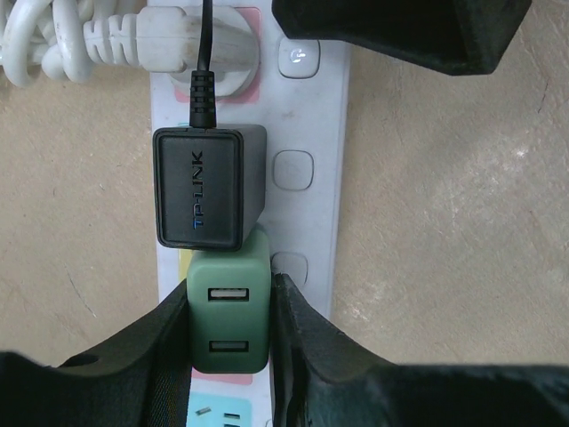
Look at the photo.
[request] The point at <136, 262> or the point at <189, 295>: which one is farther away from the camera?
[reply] The point at <136, 262>.
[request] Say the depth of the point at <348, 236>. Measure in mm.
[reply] 185 millimeters.
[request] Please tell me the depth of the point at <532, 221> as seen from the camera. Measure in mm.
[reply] 174 millimeters.
